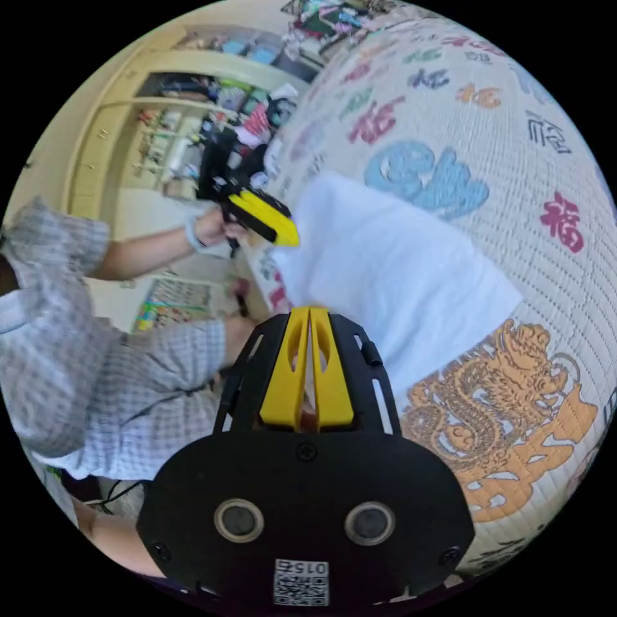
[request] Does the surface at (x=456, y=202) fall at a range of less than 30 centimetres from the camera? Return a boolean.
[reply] true
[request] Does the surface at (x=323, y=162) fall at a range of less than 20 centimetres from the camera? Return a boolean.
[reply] false
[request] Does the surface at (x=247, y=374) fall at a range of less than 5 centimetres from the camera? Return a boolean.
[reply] false
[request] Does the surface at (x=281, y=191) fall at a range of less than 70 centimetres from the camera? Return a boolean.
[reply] true
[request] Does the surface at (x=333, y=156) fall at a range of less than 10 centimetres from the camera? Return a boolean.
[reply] false
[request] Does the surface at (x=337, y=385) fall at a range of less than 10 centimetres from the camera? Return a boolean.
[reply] true
